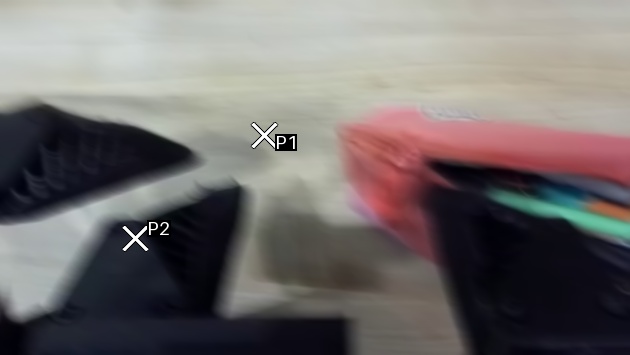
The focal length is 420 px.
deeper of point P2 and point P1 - point P1
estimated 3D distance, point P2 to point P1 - 0.184 m
